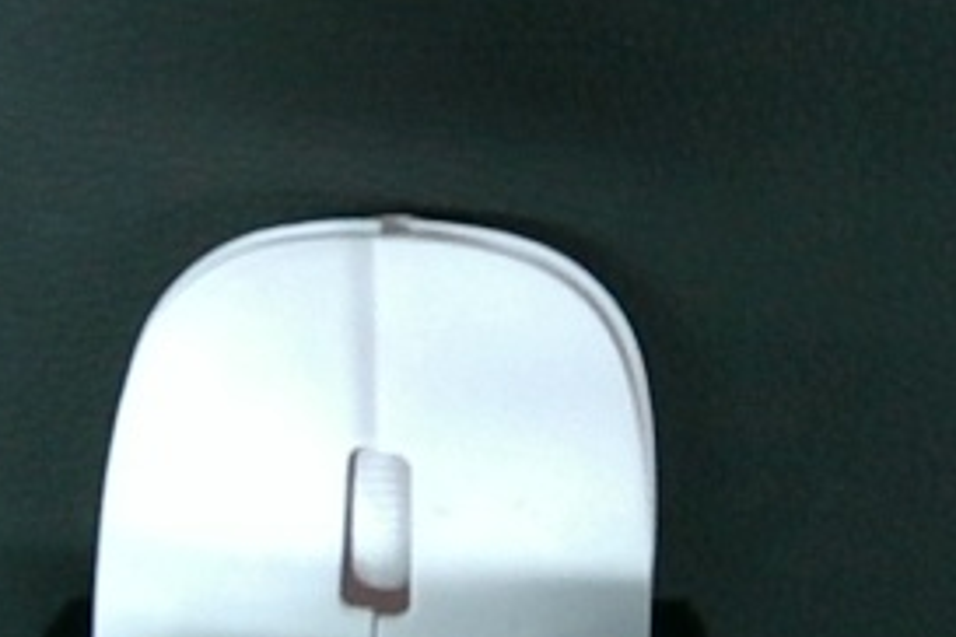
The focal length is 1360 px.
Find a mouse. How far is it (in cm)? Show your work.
Location: (376, 544)
Edges: (96, 621), (649, 621)
Apparent size = 649 - 96 = 553 px
Physical size ~ 5.4 cm
Depth = focal length * physical size / apparent size = 1360 * 5.4 / 553 = 13.3 cm
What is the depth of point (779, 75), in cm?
14.5
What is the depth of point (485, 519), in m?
0.132
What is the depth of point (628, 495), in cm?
13.3
